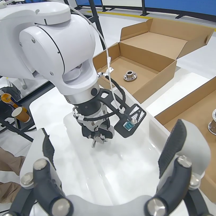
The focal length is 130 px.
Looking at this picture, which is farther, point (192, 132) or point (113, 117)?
point (113, 117)

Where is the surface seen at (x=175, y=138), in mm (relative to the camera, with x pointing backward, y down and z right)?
(-87, 22, 48)

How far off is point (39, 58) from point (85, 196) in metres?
0.310

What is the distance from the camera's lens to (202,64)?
1.282 m

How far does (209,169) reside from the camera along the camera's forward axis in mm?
265

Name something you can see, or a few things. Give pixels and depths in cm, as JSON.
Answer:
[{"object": "tray", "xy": [153, 123], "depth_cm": 29.0}]

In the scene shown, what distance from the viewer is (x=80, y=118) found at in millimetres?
283

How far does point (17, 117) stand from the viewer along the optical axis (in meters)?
0.924

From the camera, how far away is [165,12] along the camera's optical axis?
1.902 m

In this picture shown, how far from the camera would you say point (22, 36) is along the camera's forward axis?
17.5cm

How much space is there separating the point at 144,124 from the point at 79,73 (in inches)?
9.40

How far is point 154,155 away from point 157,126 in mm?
89

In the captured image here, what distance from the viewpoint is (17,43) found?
0.188 metres

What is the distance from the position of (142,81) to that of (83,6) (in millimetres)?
4071

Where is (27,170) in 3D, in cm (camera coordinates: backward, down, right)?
(-7.8, 3.9, -4.9)

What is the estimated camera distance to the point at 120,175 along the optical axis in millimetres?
310

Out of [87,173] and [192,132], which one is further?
[87,173]

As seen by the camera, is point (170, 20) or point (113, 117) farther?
point (170, 20)
